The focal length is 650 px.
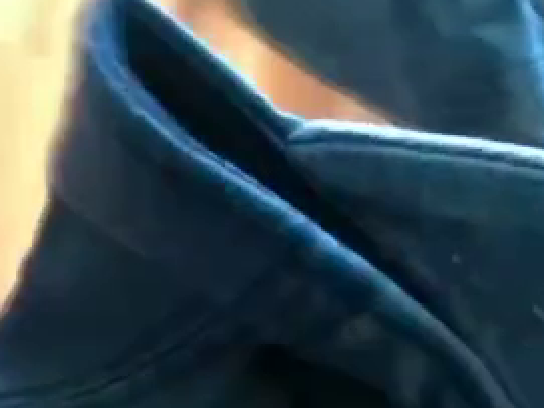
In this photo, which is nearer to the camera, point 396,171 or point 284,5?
point 396,171

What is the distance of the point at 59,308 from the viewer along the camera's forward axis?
0.11m

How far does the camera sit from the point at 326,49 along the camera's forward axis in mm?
309

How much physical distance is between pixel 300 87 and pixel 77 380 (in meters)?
0.23

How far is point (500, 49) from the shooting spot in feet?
0.94

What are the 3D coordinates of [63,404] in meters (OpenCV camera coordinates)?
(-0.035, 0.033, 0.103)

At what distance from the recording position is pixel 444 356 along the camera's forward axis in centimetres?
9.4

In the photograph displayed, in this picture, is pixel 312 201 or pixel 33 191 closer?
pixel 312 201

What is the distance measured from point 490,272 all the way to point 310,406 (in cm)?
3.7

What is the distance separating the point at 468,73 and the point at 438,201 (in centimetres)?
20.9

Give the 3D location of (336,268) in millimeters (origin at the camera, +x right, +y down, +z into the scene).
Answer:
(9, 9, 93)

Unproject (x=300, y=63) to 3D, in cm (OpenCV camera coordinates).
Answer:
(1.3, -6.6, 31.7)

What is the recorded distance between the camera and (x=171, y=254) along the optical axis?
101 millimetres

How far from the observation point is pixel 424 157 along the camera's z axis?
0.10 metres

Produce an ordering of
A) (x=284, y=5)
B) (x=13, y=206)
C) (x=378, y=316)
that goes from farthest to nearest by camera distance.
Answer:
(x=284, y=5)
(x=13, y=206)
(x=378, y=316)

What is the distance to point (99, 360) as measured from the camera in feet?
0.34

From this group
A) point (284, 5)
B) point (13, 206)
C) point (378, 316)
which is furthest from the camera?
point (284, 5)

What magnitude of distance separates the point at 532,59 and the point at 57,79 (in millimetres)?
204

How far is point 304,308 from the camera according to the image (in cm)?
9.6

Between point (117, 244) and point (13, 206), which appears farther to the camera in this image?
point (13, 206)

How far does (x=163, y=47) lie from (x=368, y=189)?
40 millimetres

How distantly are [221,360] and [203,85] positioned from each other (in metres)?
0.04

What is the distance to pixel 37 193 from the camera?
0.859 ft
